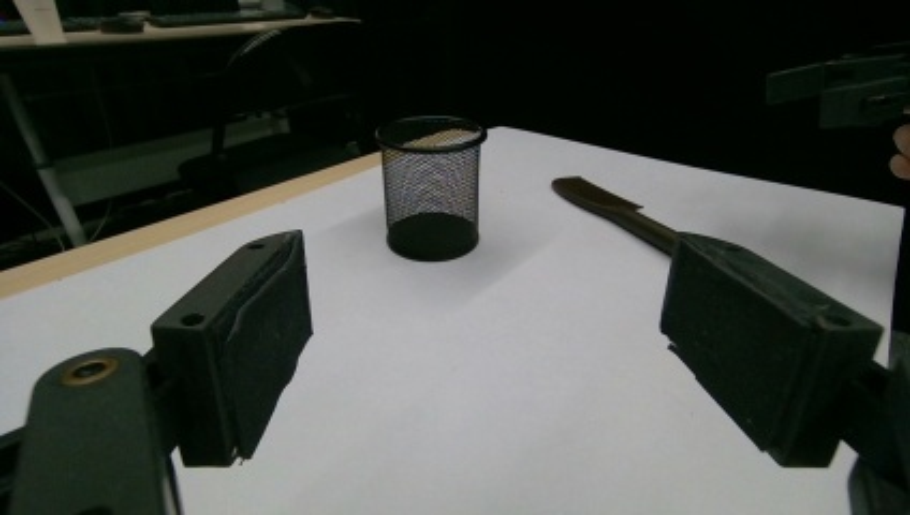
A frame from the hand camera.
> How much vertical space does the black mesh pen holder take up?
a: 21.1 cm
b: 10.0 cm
b: 10.0 cm
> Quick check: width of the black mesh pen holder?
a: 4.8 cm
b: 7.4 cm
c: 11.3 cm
b: 7.4 cm
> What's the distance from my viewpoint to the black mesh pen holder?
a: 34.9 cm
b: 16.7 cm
a: 34.9 cm
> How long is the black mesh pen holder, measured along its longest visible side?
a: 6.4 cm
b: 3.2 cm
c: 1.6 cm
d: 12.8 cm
d: 12.8 cm
